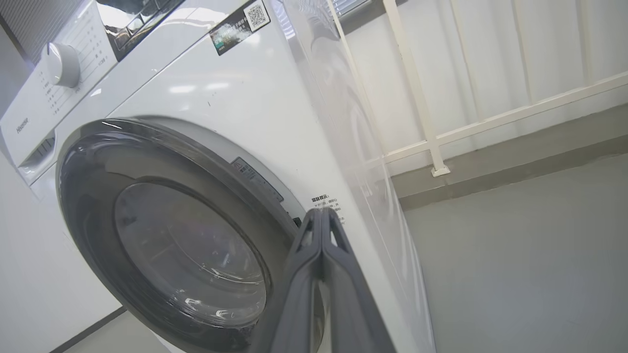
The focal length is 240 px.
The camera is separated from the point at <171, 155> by 23 cm.
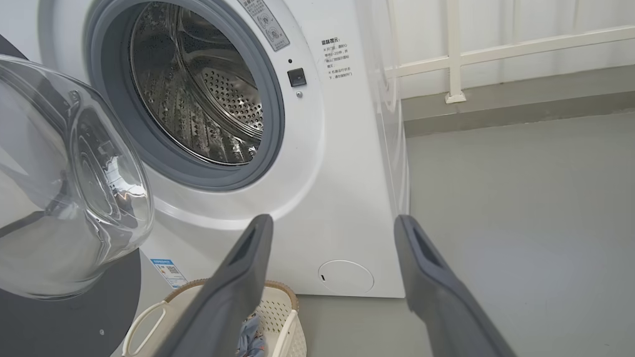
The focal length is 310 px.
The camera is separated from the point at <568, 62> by 106 cm.
